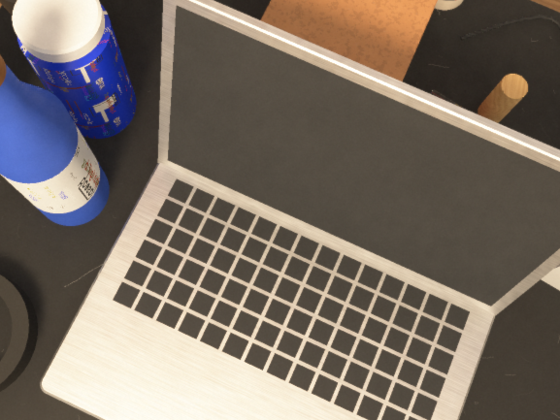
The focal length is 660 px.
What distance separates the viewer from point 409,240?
50.1cm

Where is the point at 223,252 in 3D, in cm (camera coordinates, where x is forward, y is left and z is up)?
(53.5, 4.6, -3.5)

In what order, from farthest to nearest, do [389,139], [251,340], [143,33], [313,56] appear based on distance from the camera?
[143,33] → [251,340] → [389,139] → [313,56]

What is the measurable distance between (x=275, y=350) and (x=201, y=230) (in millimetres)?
113

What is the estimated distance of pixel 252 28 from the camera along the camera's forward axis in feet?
1.29

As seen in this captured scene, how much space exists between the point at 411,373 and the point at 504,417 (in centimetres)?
8.4

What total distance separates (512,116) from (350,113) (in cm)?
24.6

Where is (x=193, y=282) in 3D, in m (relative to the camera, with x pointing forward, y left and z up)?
(0.527, 0.069, -0.058)

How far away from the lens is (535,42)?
2.035ft

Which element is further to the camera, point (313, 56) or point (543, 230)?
point (543, 230)

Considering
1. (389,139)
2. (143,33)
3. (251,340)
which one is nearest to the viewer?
(389,139)

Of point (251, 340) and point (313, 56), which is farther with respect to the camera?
point (251, 340)

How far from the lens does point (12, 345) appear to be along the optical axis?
0.49 m

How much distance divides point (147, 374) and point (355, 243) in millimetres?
192

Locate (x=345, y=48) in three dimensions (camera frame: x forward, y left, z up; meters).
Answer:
(0.495, -0.049, 0.122)

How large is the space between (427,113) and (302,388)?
0.780ft

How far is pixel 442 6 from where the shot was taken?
61.8 centimetres

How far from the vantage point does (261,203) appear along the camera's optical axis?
541 mm

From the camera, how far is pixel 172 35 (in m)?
0.42

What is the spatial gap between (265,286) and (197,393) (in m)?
0.10

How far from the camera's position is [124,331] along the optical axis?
0.51m

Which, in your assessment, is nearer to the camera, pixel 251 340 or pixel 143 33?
pixel 251 340

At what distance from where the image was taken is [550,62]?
616mm
